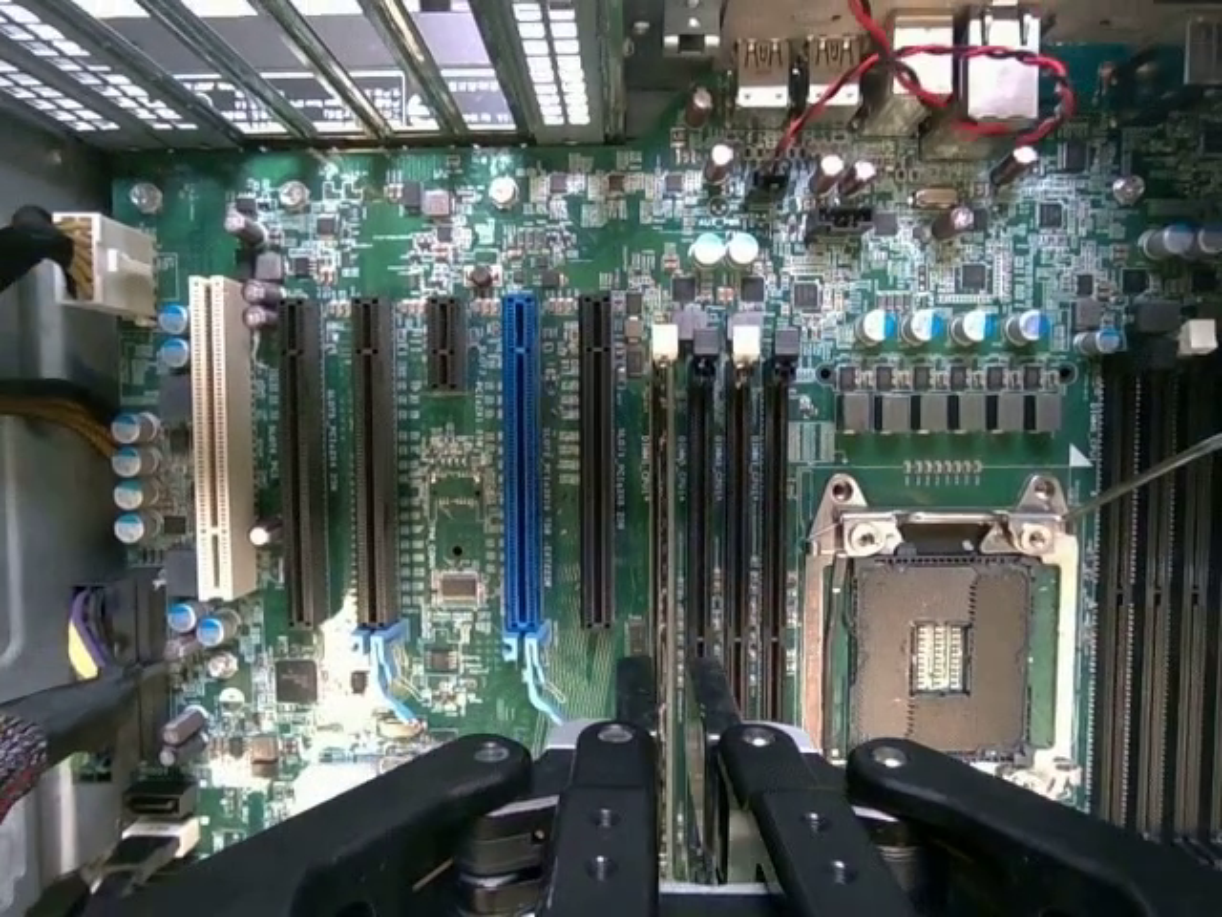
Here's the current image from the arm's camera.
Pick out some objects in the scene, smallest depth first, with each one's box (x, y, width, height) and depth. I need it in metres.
silver cylindrical capacitor: [989, 145, 50, 42]; 0.191 m
silver cylindrical capacitor: [703, 143, 32, 42]; 0.193 m
silver cylindrical capacitor: [810, 155, 36, 42]; 0.193 m
silver cylindrical capacitor: [930, 206, 44, 35]; 0.194 m
white expansion slot: [189, 277, 67, 323]; 0.194 m
silver cylindrical capacitor: [1138, 224, 57, 36]; 0.197 m
silver cylindrical capacitor: [1004, 309, 42, 39]; 0.197 m
silver cylindrical capacitor: [1073, 329, 52, 28]; 0.198 m
black expansion slot: [279, 298, 49, 331]; 0.199 m
silver cylindrical capacitor: [223, 210, 44, 38]; 0.199 m
black expansion slot: [351, 298, 48, 329]; 0.200 m
silver cylindrical capacitor: [855, 309, 39, 39]; 0.200 m
black expansion slot: [579, 292, 38, 337]; 0.202 m
silver cylindrical capacitor: [111, 445, 51, 33]; 0.202 m
silver cylindrical capacitor: [113, 478, 49, 34]; 0.202 m
silver cylindrical capacitor: [113, 510, 51, 34]; 0.202 m
blue expansion slot: [502, 294, 40, 340]; 0.202 m
silver cylindrical capacitor: [197, 608, 44, 40]; 0.204 m
silver cylindrical capacitor: [160, 705, 48, 40]; 0.206 m
green computer motherboard: [115, 86, 1082, 789]; 0.207 m

